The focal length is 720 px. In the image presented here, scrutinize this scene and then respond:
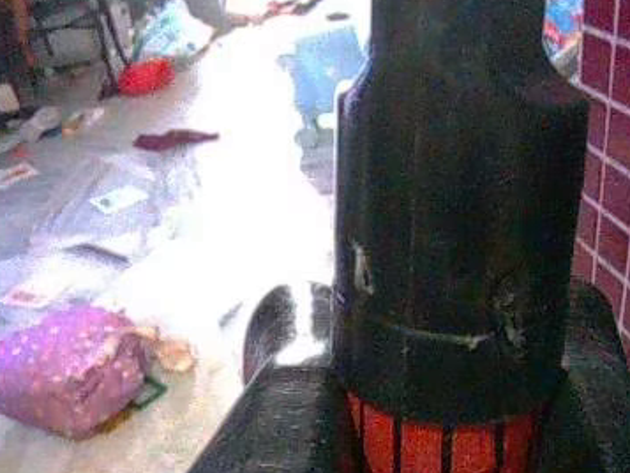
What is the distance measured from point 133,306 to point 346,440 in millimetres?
1432

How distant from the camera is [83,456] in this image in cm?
111.2

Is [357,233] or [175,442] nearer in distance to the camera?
[357,233]

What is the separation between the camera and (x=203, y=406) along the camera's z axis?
3.820ft

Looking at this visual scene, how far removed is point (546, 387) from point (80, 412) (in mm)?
1141

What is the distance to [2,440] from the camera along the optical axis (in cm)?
117.4

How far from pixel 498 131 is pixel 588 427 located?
28mm

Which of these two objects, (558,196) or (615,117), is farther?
(615,117)

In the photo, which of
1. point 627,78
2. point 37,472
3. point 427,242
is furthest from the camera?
point 37,472

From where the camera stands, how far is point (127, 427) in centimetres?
114.9

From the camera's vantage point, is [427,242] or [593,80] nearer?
[427,242]

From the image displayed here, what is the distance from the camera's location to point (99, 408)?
1.13 metres

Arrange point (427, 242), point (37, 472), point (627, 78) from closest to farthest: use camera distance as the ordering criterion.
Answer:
point (427, 242) < point (627, 78) < point (37, 472)

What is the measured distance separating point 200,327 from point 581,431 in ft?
4.33

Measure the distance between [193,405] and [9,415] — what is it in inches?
11.65

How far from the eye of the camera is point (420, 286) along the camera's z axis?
6.2 cm

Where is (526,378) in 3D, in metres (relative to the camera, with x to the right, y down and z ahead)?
(0.020, 0.013, 0.065)

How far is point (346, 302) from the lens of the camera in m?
0.07

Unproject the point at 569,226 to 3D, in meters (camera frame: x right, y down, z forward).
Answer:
(0.025, -0.001, 0.069)

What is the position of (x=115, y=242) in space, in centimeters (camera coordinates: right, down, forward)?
(-45.2, 1.7, 167.5)

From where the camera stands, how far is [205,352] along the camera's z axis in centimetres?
128.5

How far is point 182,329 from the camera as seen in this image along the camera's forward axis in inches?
53.29
